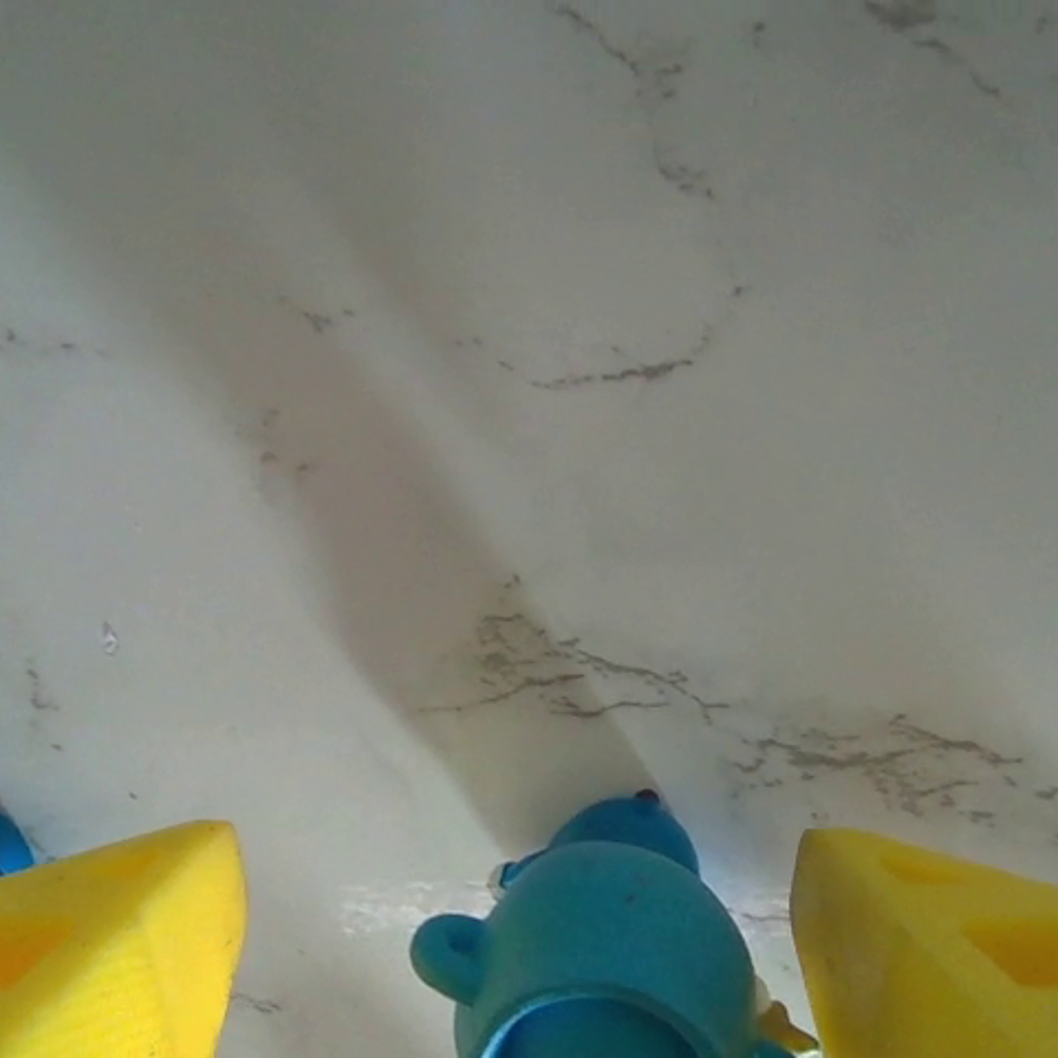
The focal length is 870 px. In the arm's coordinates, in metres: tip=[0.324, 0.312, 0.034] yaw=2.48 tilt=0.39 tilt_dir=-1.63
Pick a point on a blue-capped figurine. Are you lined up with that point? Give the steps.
Blue-capped figurine: pixel (585, 926)
Where the gripper would land: (518, 871)
Offset right in the picture ≈ 0.010 m
Offset up in the picture ≈ 0.004 m
Picture right, in the arm's axes = (cos(yaw), sin(yaw)) = (cos(2.48), sin(2.48)) = (-0.789, 0.614)
Picture up, in the arm's axes = (-sin(yaw), cos(yaw)) = (-0.614, -0.789)
Move = offset right × picture right + offset up × picture up = 0.010 × (-0.789, 0.614) + 0.004 × (-0.614, -0.789) = (-0.010, 0.003) m
Target = tip + move = (0.324, 0.312) + (-0.010, 0.003) = (0.314, 0.315) m
Length of the move = √((-0.010)² + 0.003²) = 0.010 m
Lined up (within 0.02 m)? 0.010 < 0.02, so yes
